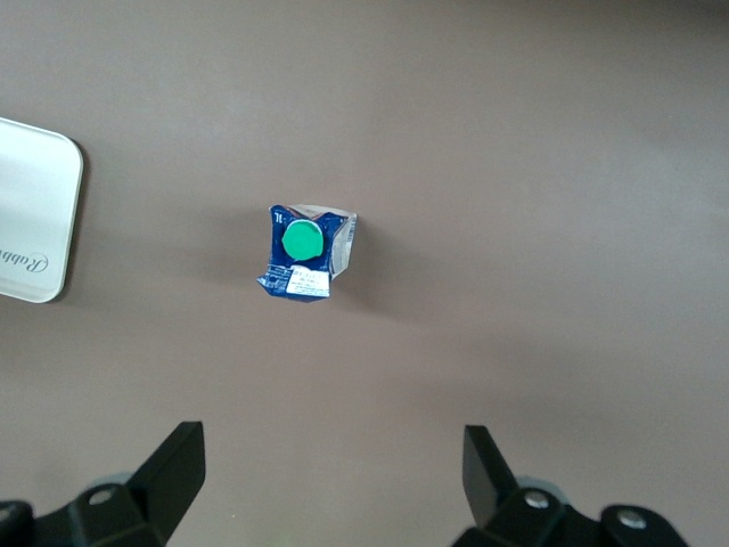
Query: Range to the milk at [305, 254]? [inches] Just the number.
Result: 15
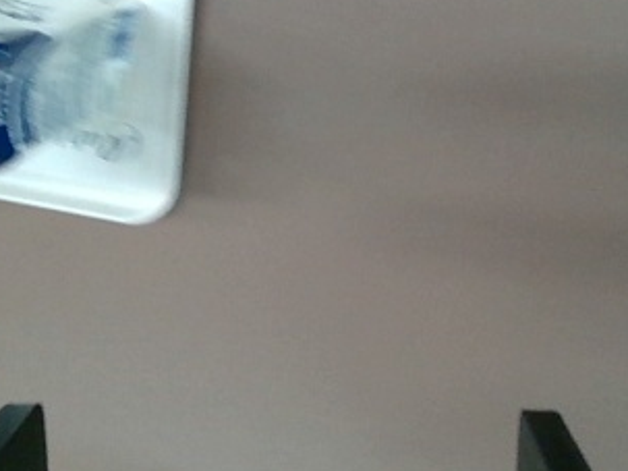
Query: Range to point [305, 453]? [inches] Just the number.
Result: 23
